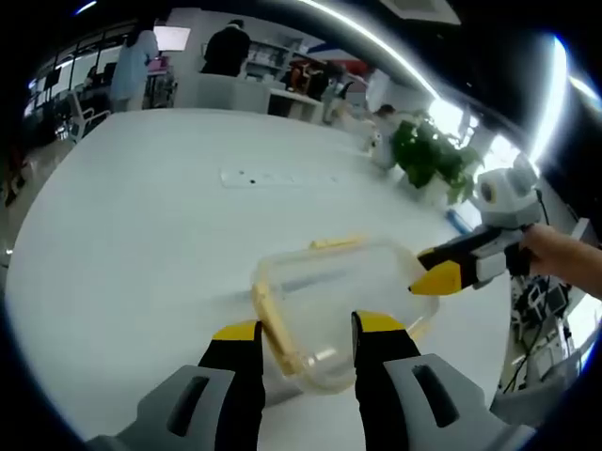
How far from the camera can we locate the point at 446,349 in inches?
7.73

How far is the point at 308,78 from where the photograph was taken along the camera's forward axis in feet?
10.851

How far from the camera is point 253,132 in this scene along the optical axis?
1.827 feet

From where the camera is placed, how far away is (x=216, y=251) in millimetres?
210

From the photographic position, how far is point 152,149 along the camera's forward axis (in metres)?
0.316

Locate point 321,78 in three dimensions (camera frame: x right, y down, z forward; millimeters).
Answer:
(293, -3051, 3308)

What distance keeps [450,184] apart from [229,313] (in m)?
0.690

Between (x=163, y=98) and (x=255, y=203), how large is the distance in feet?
12.111

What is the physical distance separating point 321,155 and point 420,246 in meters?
0.383

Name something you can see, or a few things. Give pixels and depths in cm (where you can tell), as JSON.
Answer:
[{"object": "potted plant", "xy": [428, 155], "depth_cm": 50.3}, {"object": "white table", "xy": [132, 225]}, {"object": "clear plastic container", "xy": [339, 287]}]

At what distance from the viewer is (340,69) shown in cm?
314.2

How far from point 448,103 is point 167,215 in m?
5.758

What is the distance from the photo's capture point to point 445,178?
51.7 cm

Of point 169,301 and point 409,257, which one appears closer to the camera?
point 169,301

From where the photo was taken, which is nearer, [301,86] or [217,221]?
[217,221]

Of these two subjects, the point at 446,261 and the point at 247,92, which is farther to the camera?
the point at 247,92

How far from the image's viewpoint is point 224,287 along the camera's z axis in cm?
18.2

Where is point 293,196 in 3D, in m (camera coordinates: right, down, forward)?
(-0.025, -0.051, 0.347)
